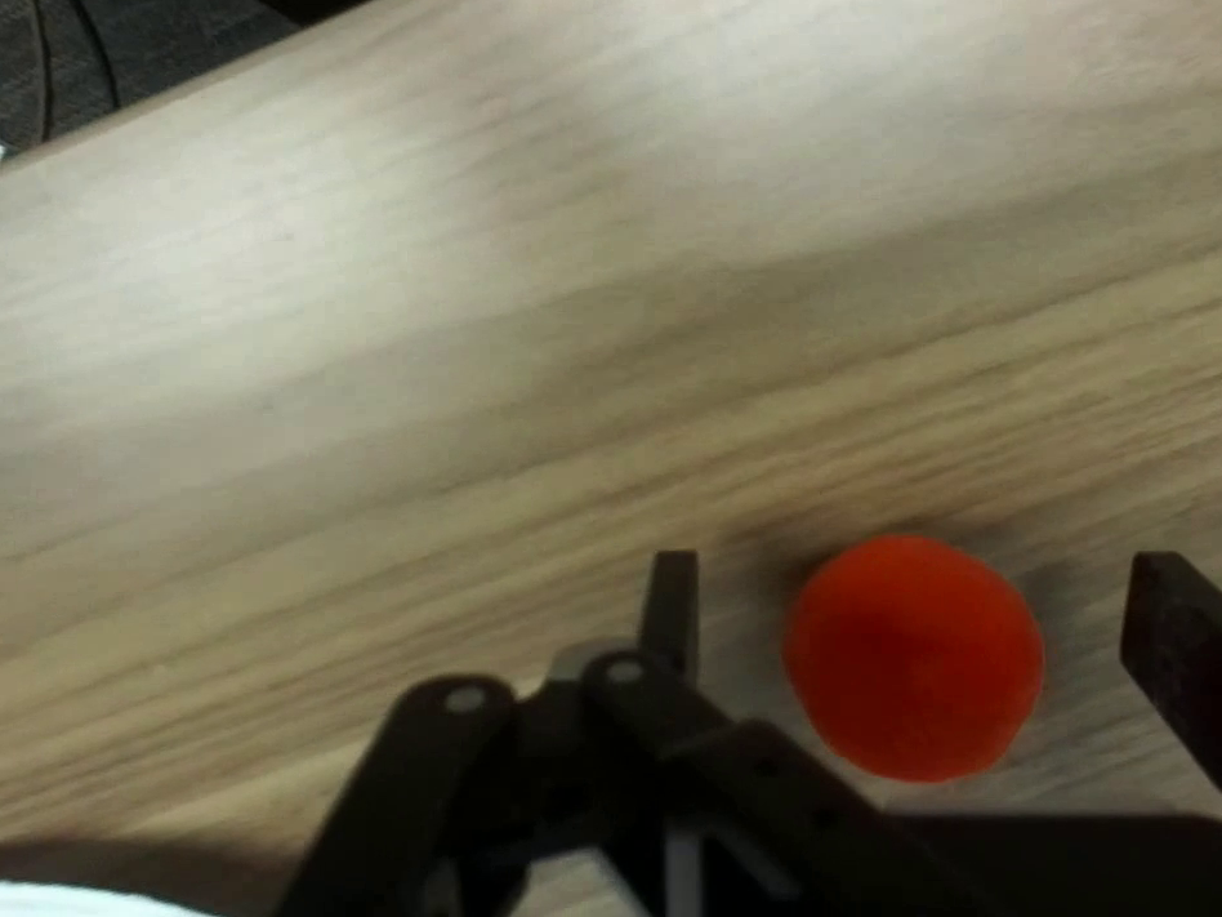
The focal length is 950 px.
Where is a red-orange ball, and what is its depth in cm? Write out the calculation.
Location: (915, 658)
Opposite edges: (804, 586), (1018, 731)
Apparent span = sqrt((1018 - 804)^2 + (731 - 586)^2) = 258 px
True span: about 4.3 cm
Depth = focal length * true span / apparent span = 950 * 4.3 / 258 = 15.8 cm
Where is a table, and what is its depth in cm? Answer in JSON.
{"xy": [427, 381], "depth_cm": 17.9}
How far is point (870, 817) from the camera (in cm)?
8.7
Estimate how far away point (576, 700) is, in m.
0.117
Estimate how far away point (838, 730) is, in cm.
15.8
